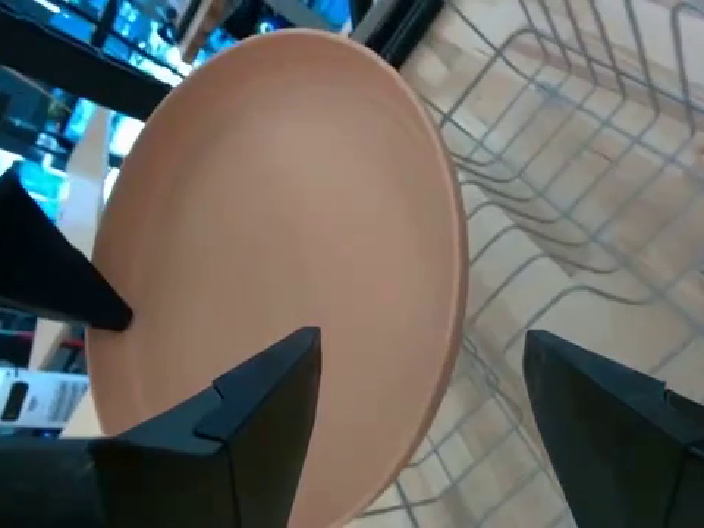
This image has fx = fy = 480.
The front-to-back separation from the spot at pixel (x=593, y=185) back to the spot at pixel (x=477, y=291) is 5.1 cm.
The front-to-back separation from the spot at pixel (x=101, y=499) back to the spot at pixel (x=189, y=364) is 18.6 cm.
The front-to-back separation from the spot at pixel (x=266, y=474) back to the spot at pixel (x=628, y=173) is 23.0 cm.
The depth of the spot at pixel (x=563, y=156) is 34.0 cm.
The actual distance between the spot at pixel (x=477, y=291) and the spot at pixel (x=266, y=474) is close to 31.8 cm.
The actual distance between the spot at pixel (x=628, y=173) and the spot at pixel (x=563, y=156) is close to 5.1 cm.
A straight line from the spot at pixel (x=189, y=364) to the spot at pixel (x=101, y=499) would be 19.6 cm long.
